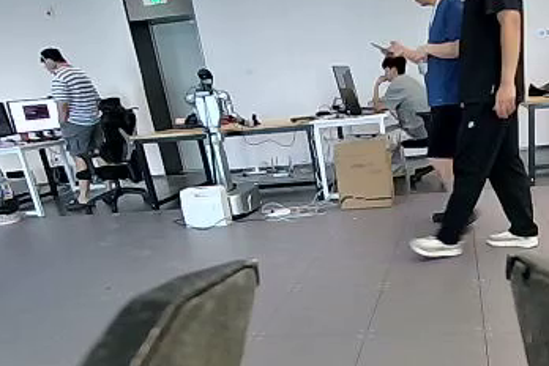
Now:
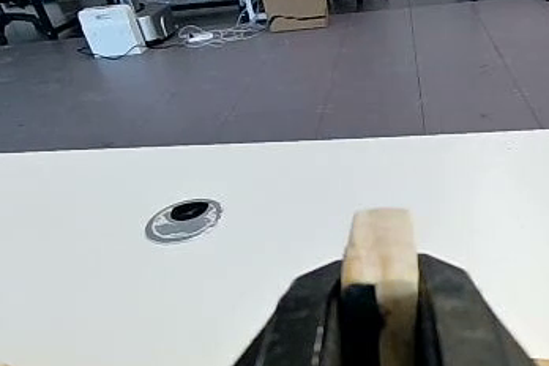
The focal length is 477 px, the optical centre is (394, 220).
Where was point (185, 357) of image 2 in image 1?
out of view
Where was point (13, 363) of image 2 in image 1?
out of view
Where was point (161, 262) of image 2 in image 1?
out of view
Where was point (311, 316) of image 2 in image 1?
on the gripper
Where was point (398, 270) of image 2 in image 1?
out of view
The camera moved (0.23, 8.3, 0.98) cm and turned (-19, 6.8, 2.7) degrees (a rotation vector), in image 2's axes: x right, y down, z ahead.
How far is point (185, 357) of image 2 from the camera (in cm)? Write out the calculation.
Same point in image 1: out of view, so can't triangulate
Depth ≈ 26.8 cm
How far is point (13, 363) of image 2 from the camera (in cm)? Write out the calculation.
Same point in image 1: out of view, so can't triangulate
Depth ≈ 27.4 cm
